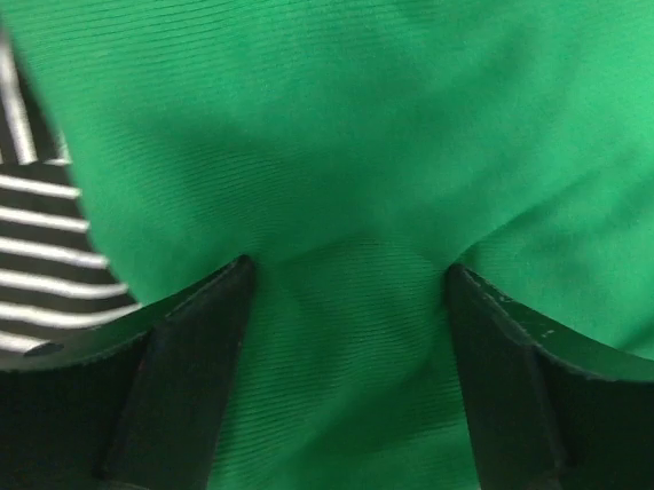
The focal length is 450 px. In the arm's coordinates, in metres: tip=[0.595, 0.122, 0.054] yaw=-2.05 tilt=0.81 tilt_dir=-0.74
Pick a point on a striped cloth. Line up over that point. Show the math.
Striped cloth: pixel (60, 290)
Going straight down, the gripper lands at: (347, 271)
Error right in the image ≈ -0.090 m
Error up in the image ≈ -0.005 m
Image right, in the arm's axes = (cos(yaw), sin(yaw)) = (cos(-2.05), sin(-2.05)) = (-0.461, -0.887)
Image up, in the arm's axes = (-sin(yaw), cos(yaw)) = (0.887, -0.461)
Move = error right × image right + error up × image up = -0.090 × (-0.461, -0.887) + (-0.005) × (0.887, -0.461) = (0.037, 0.082) m
Target = tip + move = (0.595, 0.122) + (0.037, 0.082) = (0.632, 0.204) m
Distance to move = √(0.037² + 0.082²) = 0.090 m
Lined up before the move (within 0.02 m)? 0.090 ≥ 0.02, so no
